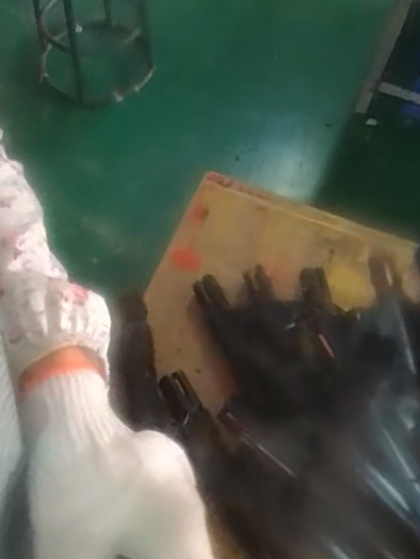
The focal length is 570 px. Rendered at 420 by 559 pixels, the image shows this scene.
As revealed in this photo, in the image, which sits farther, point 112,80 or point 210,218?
point 112,80

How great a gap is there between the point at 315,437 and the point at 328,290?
16.5cm

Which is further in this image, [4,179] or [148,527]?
[4,179]

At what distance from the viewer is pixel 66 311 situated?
0.30 metres

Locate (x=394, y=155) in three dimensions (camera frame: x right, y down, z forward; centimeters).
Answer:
(54.9, -37.2, 171.1)

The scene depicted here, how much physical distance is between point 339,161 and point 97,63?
2.519ft

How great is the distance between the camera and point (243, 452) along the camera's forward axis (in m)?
0.51

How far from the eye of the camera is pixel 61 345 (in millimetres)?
297

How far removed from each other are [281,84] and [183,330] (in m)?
1.64

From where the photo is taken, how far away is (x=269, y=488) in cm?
49.3

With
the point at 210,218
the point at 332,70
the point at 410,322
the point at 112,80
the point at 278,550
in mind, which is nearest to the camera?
the point at 278,550

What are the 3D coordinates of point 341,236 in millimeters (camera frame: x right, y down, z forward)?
(146, -49, 643)

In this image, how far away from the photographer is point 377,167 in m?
1.70

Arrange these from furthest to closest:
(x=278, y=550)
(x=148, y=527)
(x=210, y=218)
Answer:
1. (x=210, y=218)
2. (x=278, y=550)
3. (x=148, y=527)

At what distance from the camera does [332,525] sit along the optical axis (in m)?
0.47

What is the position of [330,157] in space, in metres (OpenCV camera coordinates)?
(0.366, -0.374, 1.738)

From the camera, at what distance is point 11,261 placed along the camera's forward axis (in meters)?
0.32

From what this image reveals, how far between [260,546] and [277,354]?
6.27 inches

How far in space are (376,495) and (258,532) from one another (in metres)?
0.10

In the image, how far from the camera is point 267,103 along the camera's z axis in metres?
1.93

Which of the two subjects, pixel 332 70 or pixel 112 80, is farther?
pixel 332 70

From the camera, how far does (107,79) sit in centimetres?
160.2

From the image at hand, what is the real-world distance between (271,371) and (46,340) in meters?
0.28
